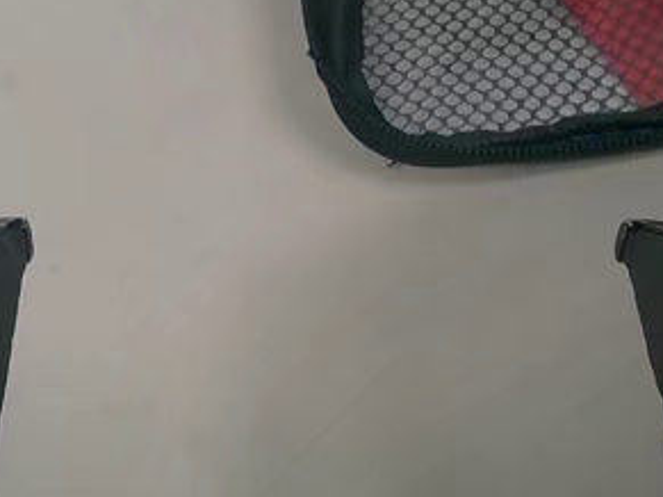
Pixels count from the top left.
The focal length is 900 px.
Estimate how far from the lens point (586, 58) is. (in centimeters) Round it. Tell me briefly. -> The camera is separated from point (586, 58) by 20 centimeters.
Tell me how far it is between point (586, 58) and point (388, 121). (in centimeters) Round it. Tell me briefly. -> Point (388, 121) lies at a distance from point (586, 58) of about 5 centimeters.
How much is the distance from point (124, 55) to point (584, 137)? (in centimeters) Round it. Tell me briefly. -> As the crow flies, point (124, 55) to point (584, 137) is 12 centimeters.
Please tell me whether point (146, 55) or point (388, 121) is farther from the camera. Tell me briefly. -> As for point (146, 55) and point (388, 121), the farther away is point (146, 55).
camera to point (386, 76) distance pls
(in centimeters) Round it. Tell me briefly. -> In camera coordinates, point (386, 76) has a depth of 21 centimeters.
